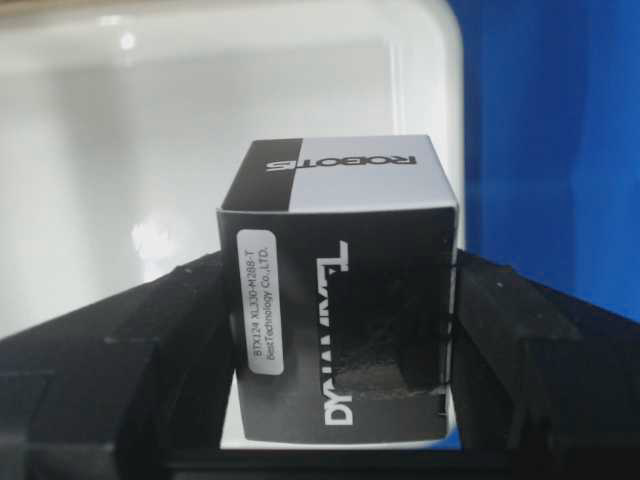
The distance from the camera to the box at pixel (340, 320) is 13.2 cm.
The distance from the camera to the spot at (280, 261) is 12.8 cm.
The distance from the camera to the spot at (269, 385) is 14.0 cm.
The distance from the camera to the spot at (240, 157) is 31.4 cm.
The distance from the camera to the spot at (582, 324) is 9.7 cm.
The distance from the camera to the spot at (210, 404) is 12.8 cm.
The spot at (240, 157) and the box at pixel (340, 320) are 19.6 cm apart.
Depth-wise, the spot at (622, 88) exceeds the spot at (479, 385) by 18.0 cm.
